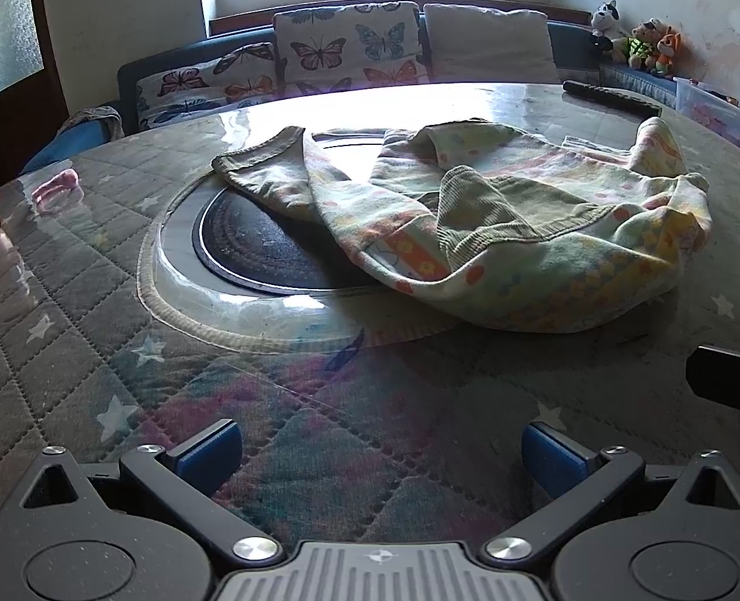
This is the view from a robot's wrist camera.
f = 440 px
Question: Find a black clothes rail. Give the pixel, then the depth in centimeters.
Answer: No black clothes rail in this image.

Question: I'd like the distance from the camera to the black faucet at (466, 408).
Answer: No black faucet visible.

Question: Work out which of the glossy table at (390, 101) and the surface at (62, 183) is closer to the camera.
Answer: The surface at (62, 183).

